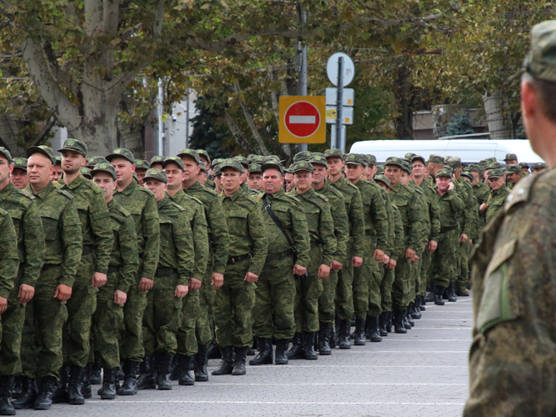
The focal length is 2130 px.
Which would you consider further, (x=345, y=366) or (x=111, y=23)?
(x=111, y=23)

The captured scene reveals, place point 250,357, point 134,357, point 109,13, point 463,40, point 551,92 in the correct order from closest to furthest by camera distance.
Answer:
1. point 551,92
2. point 134,357
3. point 250,357
4. point 109,13
5. point 463,40

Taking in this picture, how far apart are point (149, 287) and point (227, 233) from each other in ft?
7.21

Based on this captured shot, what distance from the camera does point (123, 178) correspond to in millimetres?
18556

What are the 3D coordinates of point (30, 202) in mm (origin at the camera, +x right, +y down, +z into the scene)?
(-1876, -47, 16205)

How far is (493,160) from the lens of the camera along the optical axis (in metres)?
38.6

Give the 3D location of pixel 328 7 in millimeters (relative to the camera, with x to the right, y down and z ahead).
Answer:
(720, -2886, 30711)

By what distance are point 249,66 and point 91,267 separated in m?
27.7

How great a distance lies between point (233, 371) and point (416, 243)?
8.16 metres

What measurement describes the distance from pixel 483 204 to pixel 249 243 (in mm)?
14967

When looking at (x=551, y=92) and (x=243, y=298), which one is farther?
(x=243, y=298)

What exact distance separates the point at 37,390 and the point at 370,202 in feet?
31.6

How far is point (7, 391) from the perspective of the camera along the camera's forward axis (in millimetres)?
16020

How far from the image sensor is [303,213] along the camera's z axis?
21.7 metres

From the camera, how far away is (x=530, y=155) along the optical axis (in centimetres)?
4199

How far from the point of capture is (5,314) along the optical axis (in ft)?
52.3

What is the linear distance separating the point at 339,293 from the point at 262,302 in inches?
124

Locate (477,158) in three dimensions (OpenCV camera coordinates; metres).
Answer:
(4.05, -1.03, 43.34)

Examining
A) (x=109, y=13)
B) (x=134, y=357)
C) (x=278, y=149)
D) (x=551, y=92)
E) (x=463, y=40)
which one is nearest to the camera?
(x=551, y=92)

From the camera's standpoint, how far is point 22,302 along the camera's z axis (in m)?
15.9

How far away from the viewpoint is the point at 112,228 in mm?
17494

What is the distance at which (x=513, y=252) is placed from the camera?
454 centimetres

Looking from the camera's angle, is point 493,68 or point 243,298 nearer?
point 243,298
